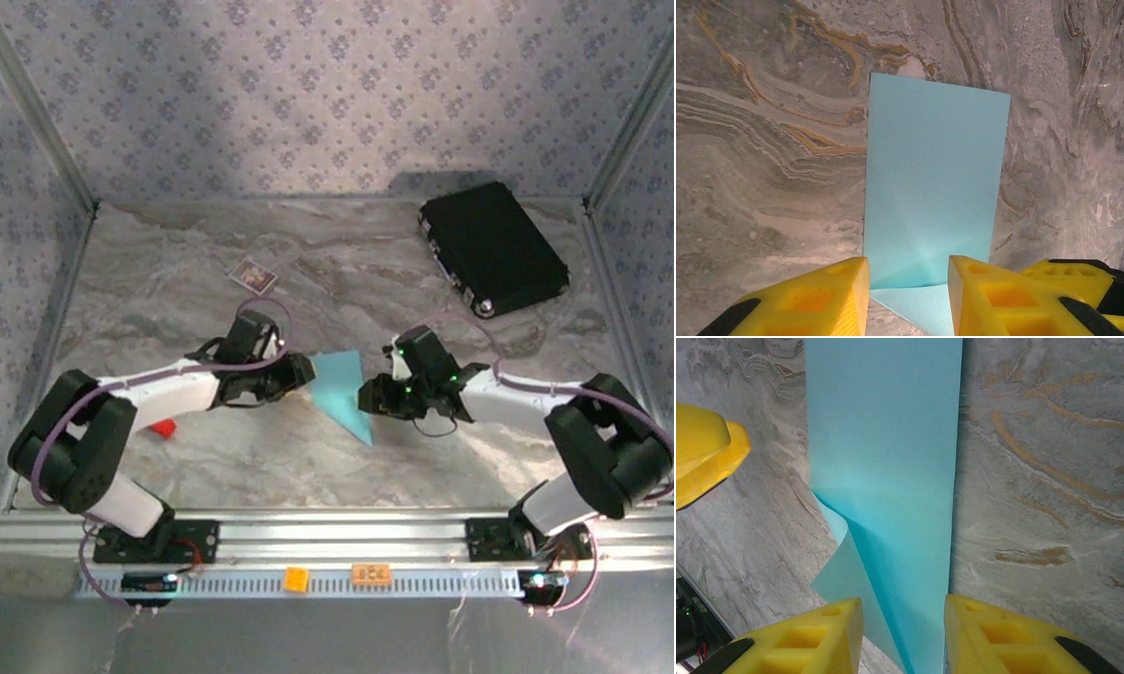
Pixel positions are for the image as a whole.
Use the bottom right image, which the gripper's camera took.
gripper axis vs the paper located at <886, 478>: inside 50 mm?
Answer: yes
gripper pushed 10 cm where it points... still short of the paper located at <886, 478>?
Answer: no
